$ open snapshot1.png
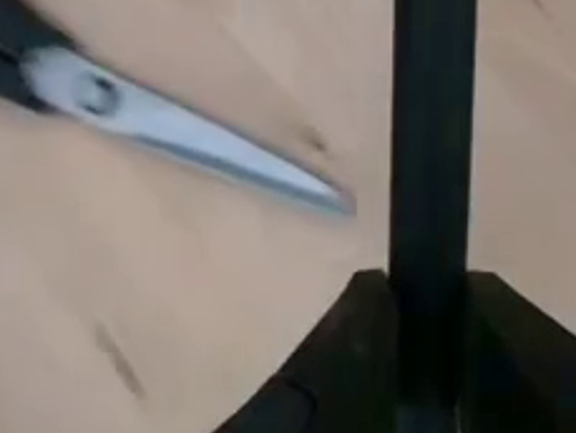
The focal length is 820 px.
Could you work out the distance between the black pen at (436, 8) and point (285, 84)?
13.7 cm
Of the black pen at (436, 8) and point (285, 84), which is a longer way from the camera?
Point (285, 84)
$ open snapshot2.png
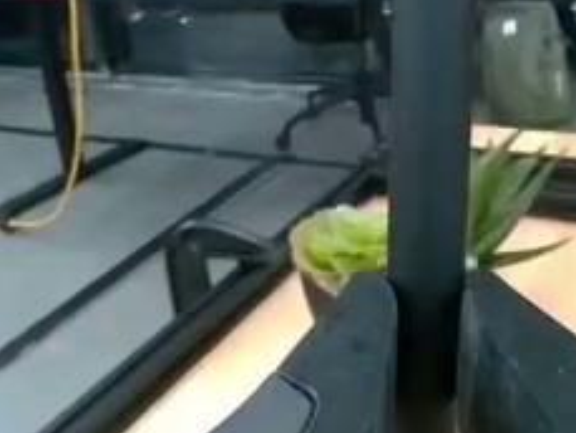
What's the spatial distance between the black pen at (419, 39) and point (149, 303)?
217.0 cm
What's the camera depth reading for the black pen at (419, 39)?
8.8 cm
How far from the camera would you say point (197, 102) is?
381.5 cm
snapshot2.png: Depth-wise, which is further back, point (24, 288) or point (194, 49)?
Point (194, 49)
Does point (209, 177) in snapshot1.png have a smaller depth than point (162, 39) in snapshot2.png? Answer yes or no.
Yes
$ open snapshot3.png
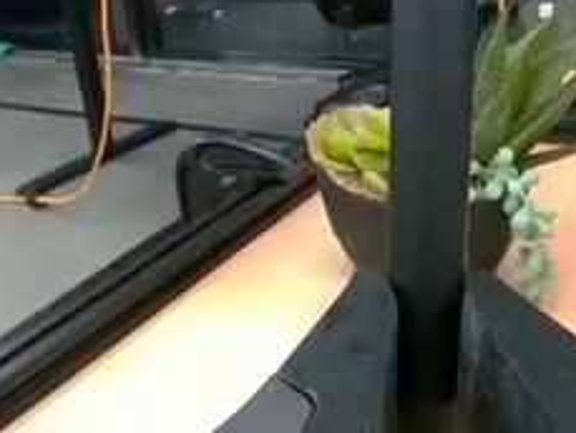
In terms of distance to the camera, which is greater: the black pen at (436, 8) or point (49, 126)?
Point (49, 126)
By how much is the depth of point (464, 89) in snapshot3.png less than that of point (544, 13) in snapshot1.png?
11.2 cm
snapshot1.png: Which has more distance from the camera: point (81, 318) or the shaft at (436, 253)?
Point (81, 318)
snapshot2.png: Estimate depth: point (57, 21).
264.1 cm
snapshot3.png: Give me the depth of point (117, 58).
405.6 cm
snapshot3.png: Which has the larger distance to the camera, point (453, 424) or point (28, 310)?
Point (28, 310)
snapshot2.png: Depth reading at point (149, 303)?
221.0 cm
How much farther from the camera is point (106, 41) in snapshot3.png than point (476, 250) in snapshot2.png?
216.9 cm
